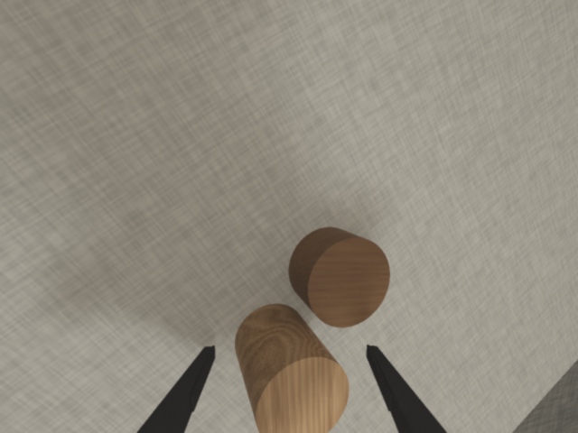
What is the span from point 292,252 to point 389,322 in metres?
0.080

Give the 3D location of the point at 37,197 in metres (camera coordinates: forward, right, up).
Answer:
(0.107, -0.092, 0.007)

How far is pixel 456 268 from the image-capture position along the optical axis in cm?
18.7

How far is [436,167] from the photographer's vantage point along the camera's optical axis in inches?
6.61

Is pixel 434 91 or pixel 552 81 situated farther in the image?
pixel 552 81

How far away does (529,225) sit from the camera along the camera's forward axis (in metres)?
0.205

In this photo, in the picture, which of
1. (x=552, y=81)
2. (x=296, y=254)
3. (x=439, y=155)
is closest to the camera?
(x=296, y=254)

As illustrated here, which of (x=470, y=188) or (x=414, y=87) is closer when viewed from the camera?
(x=414, y=87)

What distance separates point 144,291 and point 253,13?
0.414 ft

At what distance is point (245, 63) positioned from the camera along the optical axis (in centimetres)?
12.4

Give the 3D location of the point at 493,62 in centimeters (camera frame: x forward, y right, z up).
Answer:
(17.0, 11.9, 9.0)

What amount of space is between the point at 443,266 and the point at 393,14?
0.144 metres

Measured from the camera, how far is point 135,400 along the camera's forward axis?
0.131m

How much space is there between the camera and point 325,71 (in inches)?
5.36

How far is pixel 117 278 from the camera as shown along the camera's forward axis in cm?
12.0

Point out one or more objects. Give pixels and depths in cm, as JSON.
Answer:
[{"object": "cylinder", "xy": [289, 373], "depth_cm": 10.3}]

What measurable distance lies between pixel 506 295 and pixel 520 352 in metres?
0.057

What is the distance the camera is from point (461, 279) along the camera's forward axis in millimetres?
190
